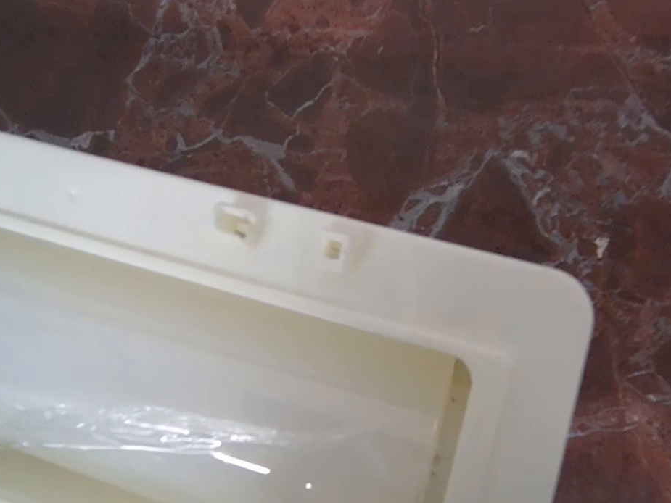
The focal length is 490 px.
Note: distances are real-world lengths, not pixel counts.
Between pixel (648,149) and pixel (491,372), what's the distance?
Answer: About 11.6 cm
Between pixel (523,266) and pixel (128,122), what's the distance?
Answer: About 17.4 cm
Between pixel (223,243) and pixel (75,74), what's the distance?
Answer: About 15.1 cm
